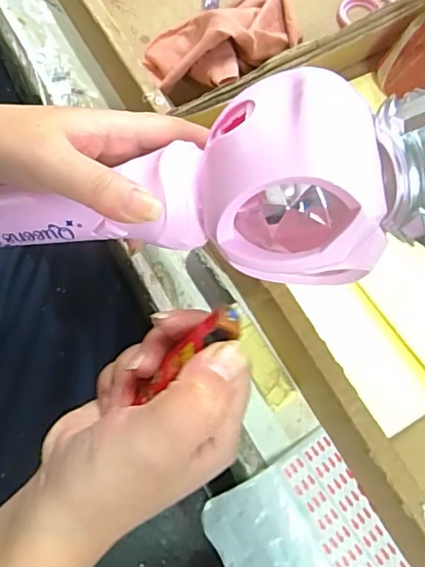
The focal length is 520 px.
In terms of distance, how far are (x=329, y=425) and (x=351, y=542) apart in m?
0.060

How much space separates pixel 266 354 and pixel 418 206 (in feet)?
0.564

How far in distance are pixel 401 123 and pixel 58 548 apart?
21.2 centimetres

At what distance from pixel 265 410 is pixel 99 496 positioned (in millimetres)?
164

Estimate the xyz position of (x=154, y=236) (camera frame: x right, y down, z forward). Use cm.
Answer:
(-2.9, -2.4, 24.3)

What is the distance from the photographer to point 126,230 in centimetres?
25.2

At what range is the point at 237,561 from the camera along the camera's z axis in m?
0.360

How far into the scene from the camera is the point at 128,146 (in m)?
0.254

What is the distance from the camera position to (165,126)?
10.03 inches

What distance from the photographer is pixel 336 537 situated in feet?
1.141

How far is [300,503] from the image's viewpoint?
1.140 ft

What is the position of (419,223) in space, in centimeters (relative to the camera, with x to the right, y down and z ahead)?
(7.4, -2.6, 21.1)

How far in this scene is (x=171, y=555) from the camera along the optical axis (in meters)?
1.001

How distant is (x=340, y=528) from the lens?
13.76 inches

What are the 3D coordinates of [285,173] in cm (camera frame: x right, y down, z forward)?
(2.5, -4.2, 19.3)

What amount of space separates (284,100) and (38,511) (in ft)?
0.636

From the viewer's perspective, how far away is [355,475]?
0.360 meters
